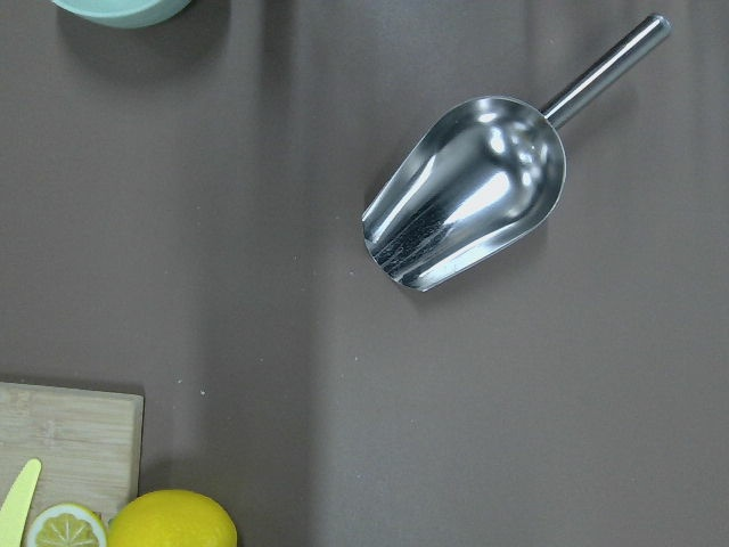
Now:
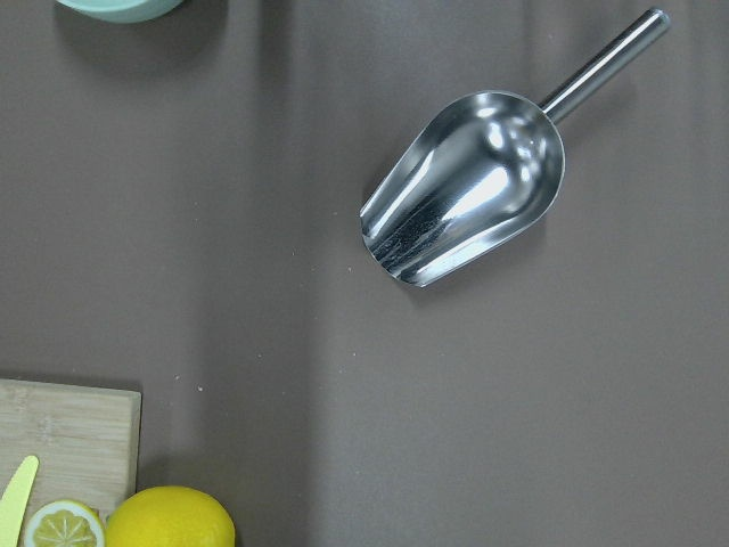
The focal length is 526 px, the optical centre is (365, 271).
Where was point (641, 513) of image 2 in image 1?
[642, 516]
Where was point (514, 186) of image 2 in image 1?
[515, 191]
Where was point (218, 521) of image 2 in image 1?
[219, 524]
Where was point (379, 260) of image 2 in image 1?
[381, 264]
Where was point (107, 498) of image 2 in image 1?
[109, 501]
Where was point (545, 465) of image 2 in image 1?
[545, 469]
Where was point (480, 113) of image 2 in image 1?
[481, 118]
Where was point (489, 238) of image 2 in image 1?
[490, 243]
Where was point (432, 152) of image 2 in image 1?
[433, 157]
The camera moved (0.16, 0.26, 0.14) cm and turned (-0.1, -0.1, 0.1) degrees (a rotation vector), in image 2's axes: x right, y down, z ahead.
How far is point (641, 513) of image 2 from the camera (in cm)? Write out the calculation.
Match in image 1: (642, 516)
Lens distortion: small
With the camera's turn undone = (642, 516) rotated by (0.1, 0.1, -0.1) degrees = (643, 515)
Shift in x = 643 − 641 = 2 px, too small to triangulate
Depth ≈ 37.7 cm
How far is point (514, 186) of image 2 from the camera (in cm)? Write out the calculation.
Match in image 1: (515, 191)
Lens distortion: small
With the camera's turn undone = (515, 191) rotated by (0.1, 0.1, -0.1) degrees = (516, 190)
Shift in y = 190 − 186 = 4 px, too small to triangulate
Depth ≈ 35.7 cm
